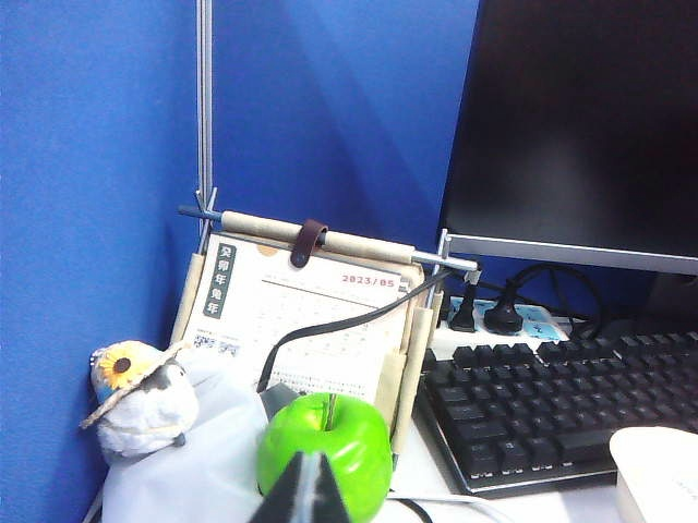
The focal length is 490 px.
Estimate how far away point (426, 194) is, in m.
0.57
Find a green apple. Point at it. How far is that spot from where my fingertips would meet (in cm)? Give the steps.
Where the fingertips would meet: pixel (309, 461), depth ≈ 9.5 cm
Green apple: pixel (338, 425), depth ≈ 29.3 cm
Ahead = object depth - fingertip depth = 29.3 - 9.5 = 19.8 cm
Right of the fingertips ≈ -0.2 cm
Down from the fingertips ≈ 5.9 cm
Distance = sqrt(ahead^2 + right^2 + down^2) = sqrt(19.8^2 + (-0.2)^2 + 5.9^2) = 20.7 cm
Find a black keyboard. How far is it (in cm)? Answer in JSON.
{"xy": [521, 418], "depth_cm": 38.1}
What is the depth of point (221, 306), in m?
0.40
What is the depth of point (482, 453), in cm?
34.8
